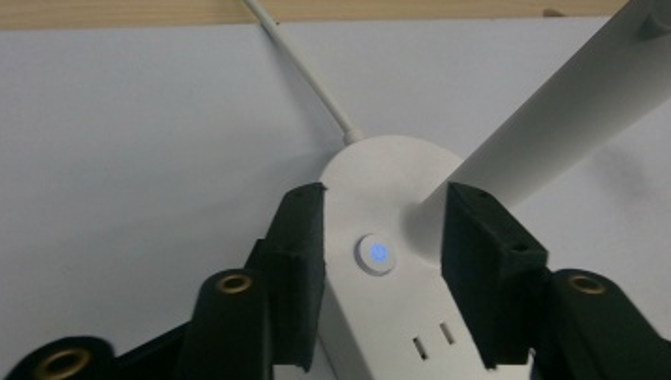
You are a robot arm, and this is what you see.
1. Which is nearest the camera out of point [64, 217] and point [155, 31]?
Point [64, 217].
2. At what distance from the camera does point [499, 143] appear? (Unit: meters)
0.116 meters.
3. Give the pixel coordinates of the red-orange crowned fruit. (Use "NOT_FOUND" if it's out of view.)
NOT_FOUND
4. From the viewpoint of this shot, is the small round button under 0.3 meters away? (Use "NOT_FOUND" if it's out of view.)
Yes.
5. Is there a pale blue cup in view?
No.
